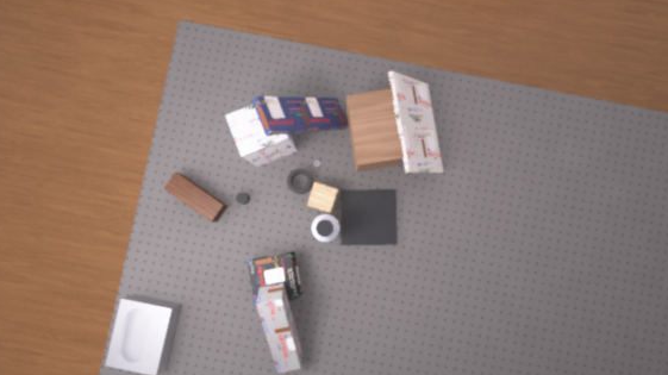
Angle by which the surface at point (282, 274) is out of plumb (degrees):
90
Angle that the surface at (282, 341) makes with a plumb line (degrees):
62
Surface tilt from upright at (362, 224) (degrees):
90
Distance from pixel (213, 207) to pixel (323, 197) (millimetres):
207
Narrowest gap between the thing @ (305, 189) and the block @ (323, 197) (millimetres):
7
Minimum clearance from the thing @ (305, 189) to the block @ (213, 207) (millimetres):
125
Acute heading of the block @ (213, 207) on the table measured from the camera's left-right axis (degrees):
35
